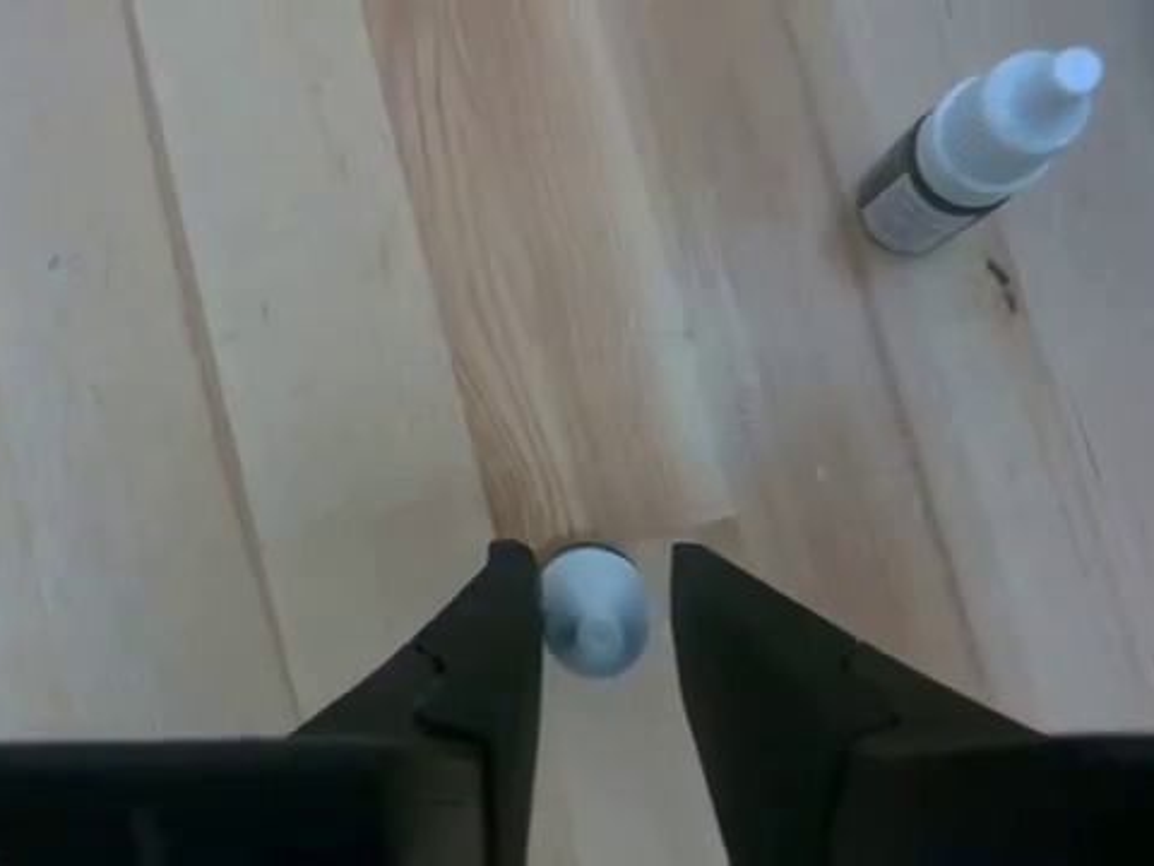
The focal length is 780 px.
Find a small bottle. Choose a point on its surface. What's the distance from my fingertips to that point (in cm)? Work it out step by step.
Where the fingertips would meet: at (607, 572), depth ~ 10.9 cm
Small bottle: at (979, 145), depth ~ 10.8 cm
Ahead = object depth - fingertip depth = 10.8 - 10.9 = -0.1 cm
Right of the fingertips ~ 5.2 cm
Down from the fingertips ~ -6.0 cm
Total distance = sqrt(ahead**2 + right**2 + down**2) = sqrt((-0.1)**2 + 5.2**2 + (-6.0)**2) = 7.9 cm
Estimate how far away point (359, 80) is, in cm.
15.0
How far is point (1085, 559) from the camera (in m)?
0.14
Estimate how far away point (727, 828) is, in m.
0.09
